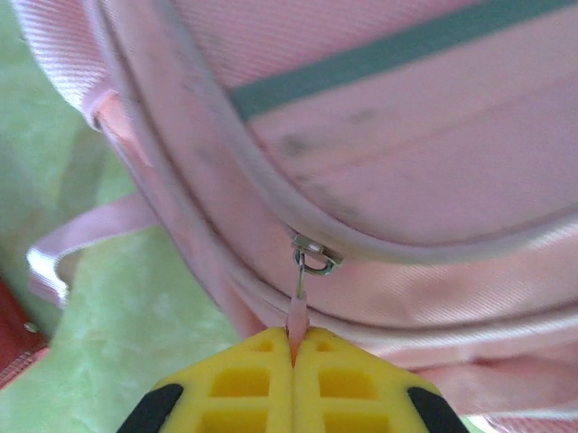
dist the student bag seen at [406, 135] to the surface at [564, 365]? Report lengths in centimeters. Round it. -> 11 centimeters
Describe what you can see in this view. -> A pink bag with a dull green stripe and some dark smudges fills most of the view, resting on a pale green surface. Yellow gripper fingers at the bottom are holding the pull of one of its zippers. Part of a red object shows at the left edge.
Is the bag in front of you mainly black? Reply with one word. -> No
I need to know which of the student bag seen at [406, 135] and the surface at [57, 354] is farther from the camera. -> the surface at [57, 354]
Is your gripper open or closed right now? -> Closed, pinching a zipper pull.
When you look at this photo, can you tell me which of the two, the surface at [564, 365] or the surface at [434, 34], is positioned farther away from the camera that took it? -> the surface at [564, 365]
Which one is farther, camera-wise: the surface at [382, 244] or the surface at [221, 251]? -> the surface at [221, 251]
